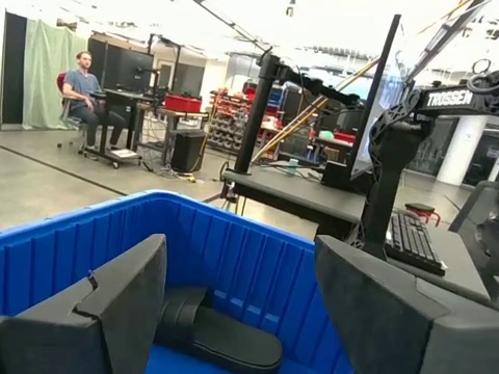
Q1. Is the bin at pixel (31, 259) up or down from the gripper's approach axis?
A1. Down.

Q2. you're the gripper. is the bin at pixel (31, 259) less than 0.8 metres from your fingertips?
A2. Yes.

